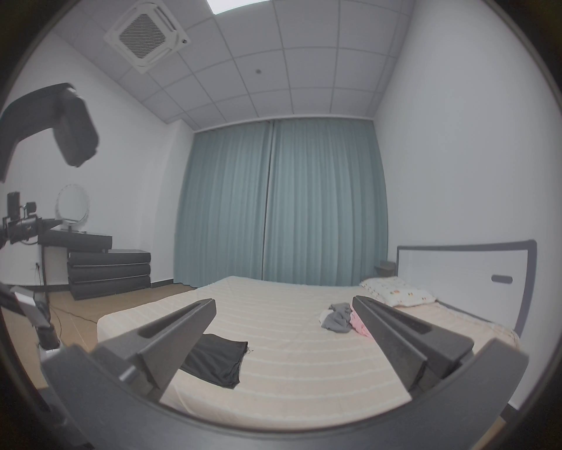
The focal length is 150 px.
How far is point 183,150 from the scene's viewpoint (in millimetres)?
2355

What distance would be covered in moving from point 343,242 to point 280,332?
1494 millimetres

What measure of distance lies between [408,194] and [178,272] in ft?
11.419

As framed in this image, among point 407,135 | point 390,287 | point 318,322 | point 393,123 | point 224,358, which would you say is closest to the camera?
point 224,358

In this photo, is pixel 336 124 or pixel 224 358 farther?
pixel 336 124

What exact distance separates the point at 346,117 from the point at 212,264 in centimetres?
316.4

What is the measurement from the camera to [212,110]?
2036 millimetres

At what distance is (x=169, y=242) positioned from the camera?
222.4 cm

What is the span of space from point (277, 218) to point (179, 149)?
219.4cm

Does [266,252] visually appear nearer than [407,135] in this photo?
No

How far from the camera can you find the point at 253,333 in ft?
2.072

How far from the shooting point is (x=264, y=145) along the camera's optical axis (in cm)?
222.5

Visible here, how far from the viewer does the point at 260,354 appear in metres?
0.483

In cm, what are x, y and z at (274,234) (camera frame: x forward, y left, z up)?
(203.6, 8.7, -12.5)

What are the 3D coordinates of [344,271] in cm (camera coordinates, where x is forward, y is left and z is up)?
(183.1, -82.4, -60.0)

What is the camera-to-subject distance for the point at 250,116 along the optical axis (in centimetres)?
224.7

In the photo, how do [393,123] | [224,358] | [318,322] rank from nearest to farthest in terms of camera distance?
[224,358], [318,322], [393,123]

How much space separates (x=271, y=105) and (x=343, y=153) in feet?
4.392

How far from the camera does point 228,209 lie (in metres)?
2.201

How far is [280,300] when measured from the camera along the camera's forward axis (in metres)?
1.109

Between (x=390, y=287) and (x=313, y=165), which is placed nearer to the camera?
(x=390, y=287)

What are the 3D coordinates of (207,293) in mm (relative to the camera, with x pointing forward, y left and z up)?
(1079, 588, -544)

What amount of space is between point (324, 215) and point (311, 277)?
2.674 feet
